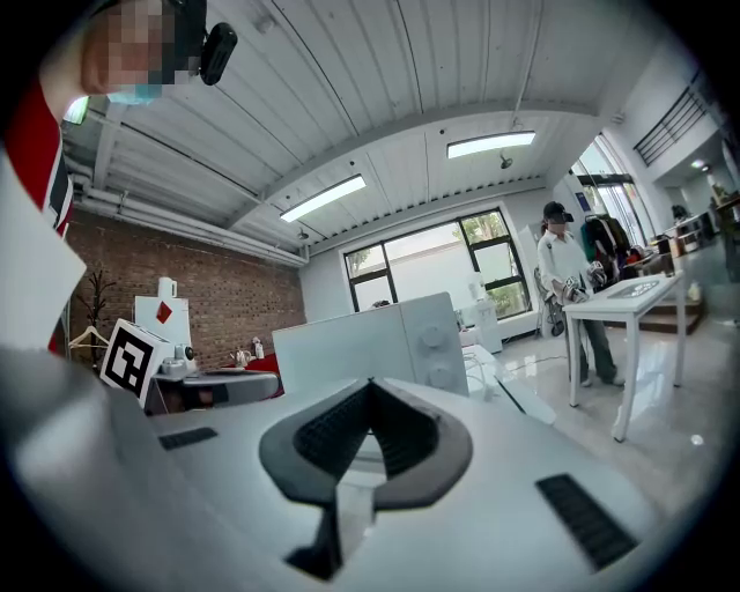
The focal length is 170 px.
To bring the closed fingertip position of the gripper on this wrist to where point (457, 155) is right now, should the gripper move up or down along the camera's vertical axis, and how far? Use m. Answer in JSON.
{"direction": "up", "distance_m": 1.599}

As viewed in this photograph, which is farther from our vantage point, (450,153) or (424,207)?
(424,207)

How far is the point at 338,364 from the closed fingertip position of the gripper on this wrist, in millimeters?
280

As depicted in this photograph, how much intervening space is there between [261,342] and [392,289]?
2.645 metres

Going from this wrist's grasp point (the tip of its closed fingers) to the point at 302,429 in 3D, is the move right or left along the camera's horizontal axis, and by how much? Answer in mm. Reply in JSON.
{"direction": "left", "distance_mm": 23}

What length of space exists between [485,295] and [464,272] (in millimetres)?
764

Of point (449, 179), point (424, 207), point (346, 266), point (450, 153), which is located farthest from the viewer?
point (346, 266)

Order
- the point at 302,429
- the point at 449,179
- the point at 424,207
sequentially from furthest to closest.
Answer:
the point at 424,207 → the point at 449,179 → the point at 302,429

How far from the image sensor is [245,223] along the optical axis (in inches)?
94.59

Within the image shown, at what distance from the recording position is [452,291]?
126.07 inches

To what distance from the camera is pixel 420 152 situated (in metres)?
1.887

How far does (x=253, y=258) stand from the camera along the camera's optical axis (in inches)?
111.95

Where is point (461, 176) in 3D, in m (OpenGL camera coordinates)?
(1.570, 1.960, -2.448)

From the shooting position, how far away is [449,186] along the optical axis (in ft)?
8.895

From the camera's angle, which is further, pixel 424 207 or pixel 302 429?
pixel 424 207

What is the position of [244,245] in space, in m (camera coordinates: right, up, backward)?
(-2.026, 0.738, -2.419)

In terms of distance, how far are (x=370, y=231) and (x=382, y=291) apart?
1270mm

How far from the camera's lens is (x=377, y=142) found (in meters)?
1.482

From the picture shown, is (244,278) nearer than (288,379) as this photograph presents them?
No

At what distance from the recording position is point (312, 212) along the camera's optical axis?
8.846 ft

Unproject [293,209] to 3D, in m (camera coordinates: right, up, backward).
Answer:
(-0.967, 1.028, -1.978)

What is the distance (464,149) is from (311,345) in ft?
7.679

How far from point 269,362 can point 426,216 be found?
3664 millimetres

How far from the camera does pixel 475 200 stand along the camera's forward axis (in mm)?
2878

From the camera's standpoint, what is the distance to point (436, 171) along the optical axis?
7.520 ft

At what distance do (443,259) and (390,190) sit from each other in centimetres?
168.3

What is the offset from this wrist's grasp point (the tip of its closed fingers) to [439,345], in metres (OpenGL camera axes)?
(0.130, -0.042, -0.179)
